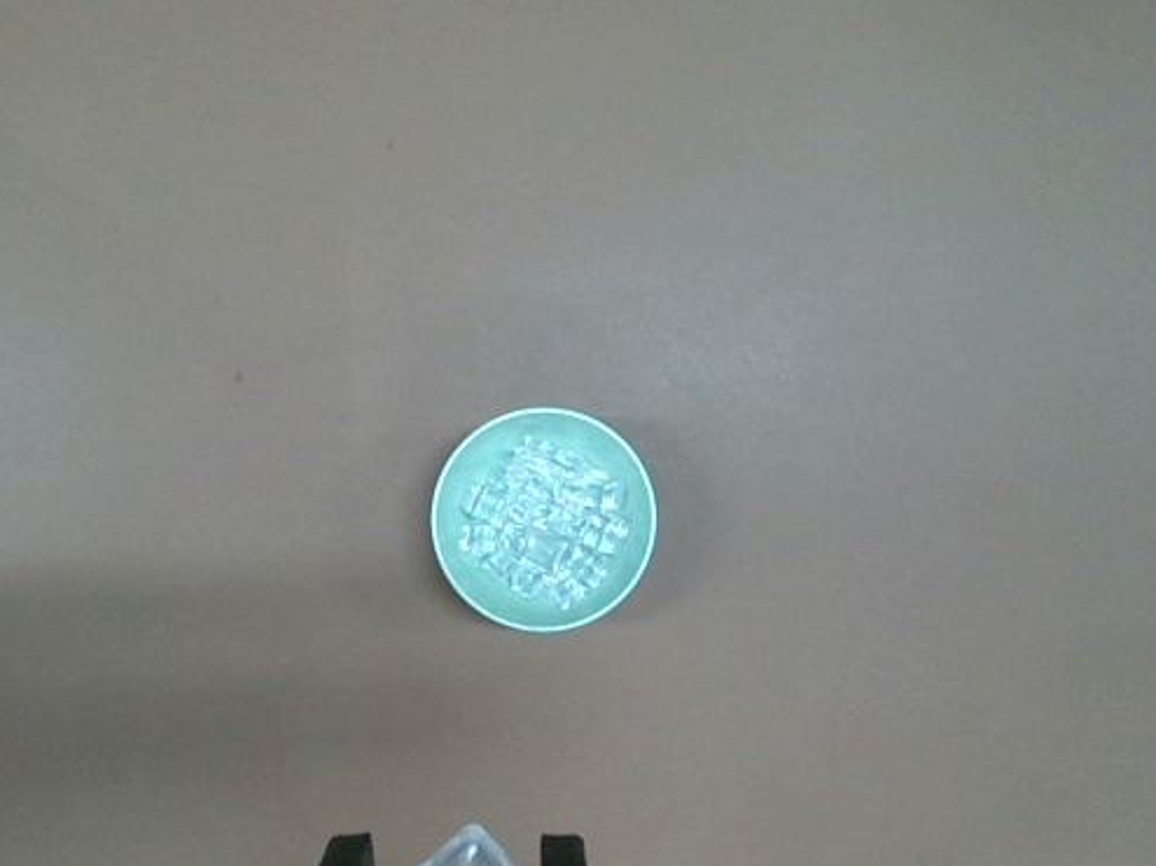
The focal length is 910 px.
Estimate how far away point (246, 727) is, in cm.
61.6
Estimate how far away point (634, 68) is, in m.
0.556
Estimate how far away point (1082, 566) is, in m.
0.589
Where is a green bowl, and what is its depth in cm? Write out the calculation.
Pixel: (580, 433)
Opposite edges: (433, 520), (655, 520)
Size in pixels = 655 - 433 = 222 px
True size: about 13.6 cm
Depth = focal length * true size / size in pixels = 910 * 13.6 / 222 = 55.7 cm
